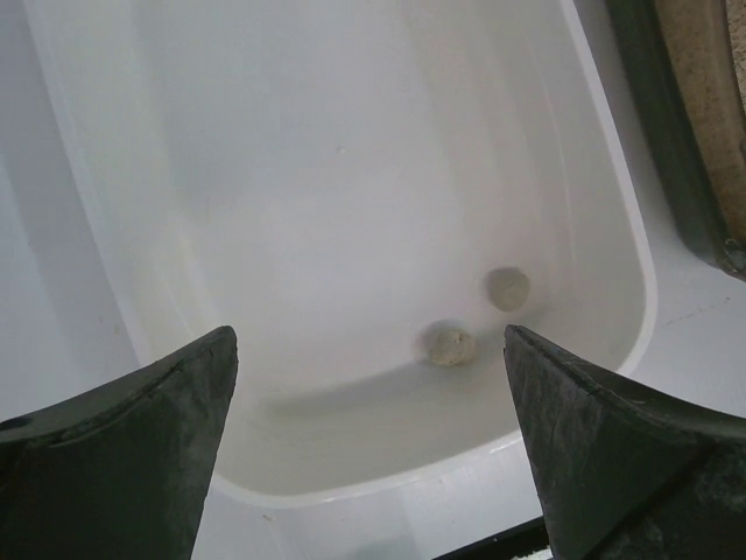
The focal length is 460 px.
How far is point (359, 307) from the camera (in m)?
0.365
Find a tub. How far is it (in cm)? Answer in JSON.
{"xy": [309, 175], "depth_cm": 36.6}
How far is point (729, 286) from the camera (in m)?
0.386
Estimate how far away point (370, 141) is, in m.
0.369
